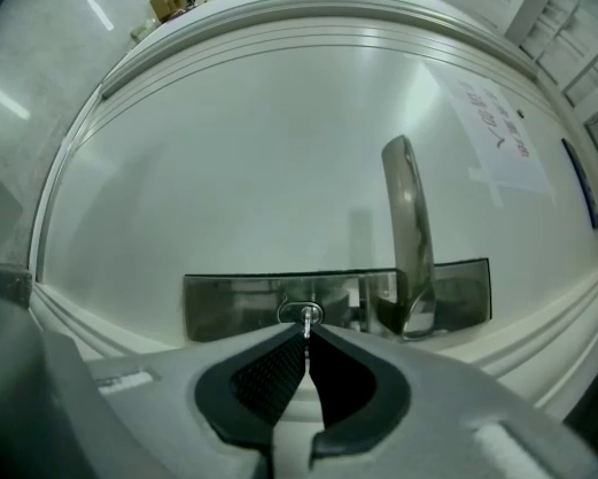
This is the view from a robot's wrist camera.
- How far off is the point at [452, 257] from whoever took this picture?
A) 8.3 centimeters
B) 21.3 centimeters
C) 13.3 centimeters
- C) 13.3 centimeters
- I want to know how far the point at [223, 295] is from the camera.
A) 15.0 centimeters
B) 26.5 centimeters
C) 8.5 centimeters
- A) 15.0 centimeters
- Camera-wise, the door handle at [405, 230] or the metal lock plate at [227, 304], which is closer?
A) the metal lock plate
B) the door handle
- B) the door handle
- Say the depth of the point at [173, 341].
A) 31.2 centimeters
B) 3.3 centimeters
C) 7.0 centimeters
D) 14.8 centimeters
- D) 14.8 centimeters
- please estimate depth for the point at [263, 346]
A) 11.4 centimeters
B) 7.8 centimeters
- B) 7.8 centimeters
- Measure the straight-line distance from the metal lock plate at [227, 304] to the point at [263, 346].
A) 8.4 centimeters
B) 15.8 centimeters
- A) 8.4 centimeters
